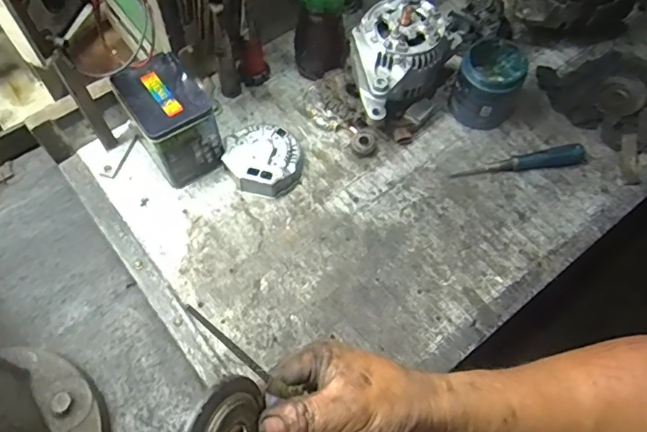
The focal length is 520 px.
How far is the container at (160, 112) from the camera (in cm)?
72.4
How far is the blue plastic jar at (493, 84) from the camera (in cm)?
76.7
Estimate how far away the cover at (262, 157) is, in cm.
75.7
